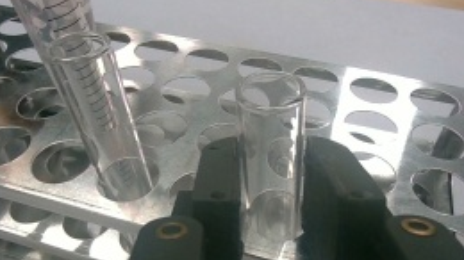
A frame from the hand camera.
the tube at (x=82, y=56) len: 4.8 centimetres
